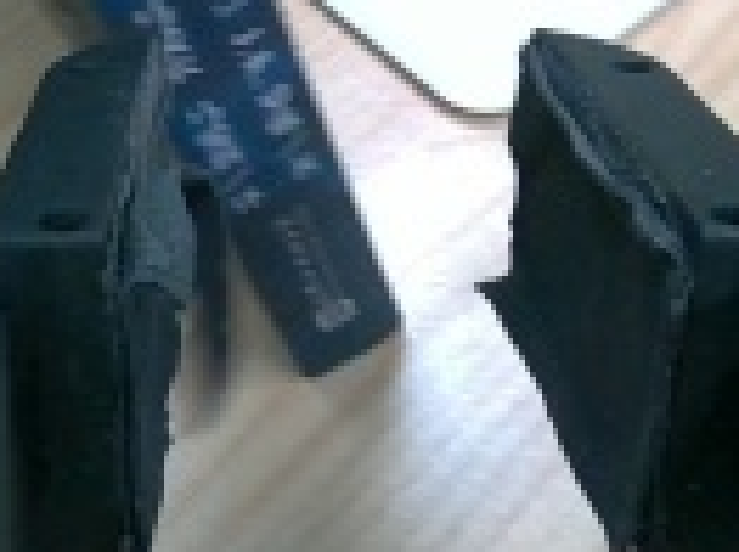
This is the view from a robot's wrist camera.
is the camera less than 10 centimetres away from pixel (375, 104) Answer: no
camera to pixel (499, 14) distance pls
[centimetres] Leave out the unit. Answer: 19.4
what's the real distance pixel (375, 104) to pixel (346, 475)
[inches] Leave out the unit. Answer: 2.4
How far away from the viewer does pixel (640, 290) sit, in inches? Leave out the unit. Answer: 3.3
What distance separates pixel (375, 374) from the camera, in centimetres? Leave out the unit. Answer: 16.5
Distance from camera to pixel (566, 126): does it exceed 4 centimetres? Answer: yes
